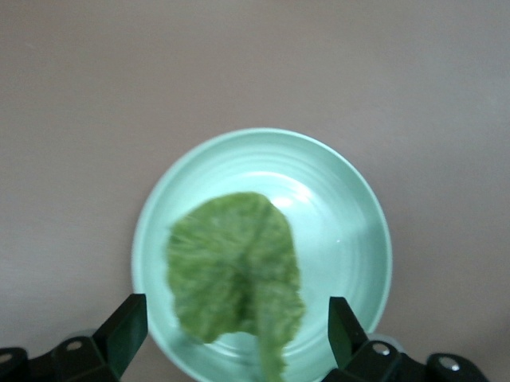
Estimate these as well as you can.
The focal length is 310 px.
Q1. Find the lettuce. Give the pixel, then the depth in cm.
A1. 234,267, 23 cm

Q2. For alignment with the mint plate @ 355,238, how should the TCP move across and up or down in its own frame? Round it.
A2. 10 cm right and 1 cm up

